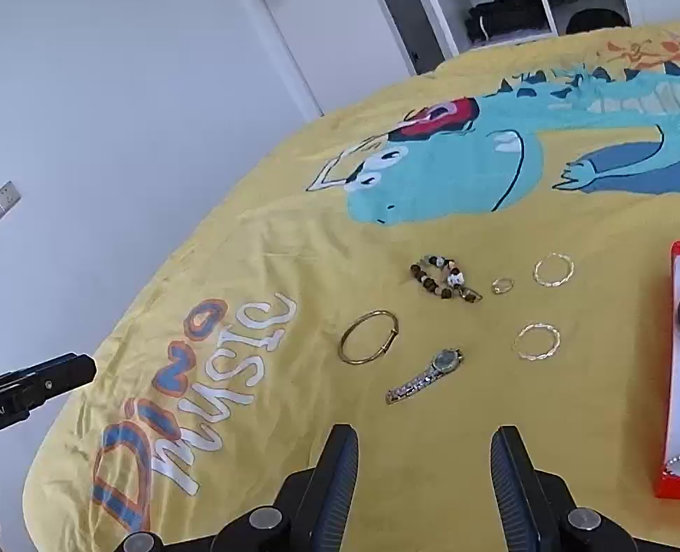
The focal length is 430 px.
What's the extra depth of the spot at pixel column 280, row 105 beyond the spot at pixel column 220, row 172?
Just about 36.2 cm.
So which is further, the spot at pixel column 660, row 131 or the spot at pixel column 121, row 165?
The spot at pixel column 121, row 165 is farther.
Going by depth from the camera, is the spot at pixel column 371, row 548 the nearer one relative to the spot at pixel column 108, row 512? (Y/N)
Y
How far away does the spot at pixel column 213, row 497 sit from the point where this was shot?
Close to 36.0 cm.
Distance of the spot at pixel column 371, row 548 relative to the spot at pixel column 660, row 131?
Close to 60.0 cm.
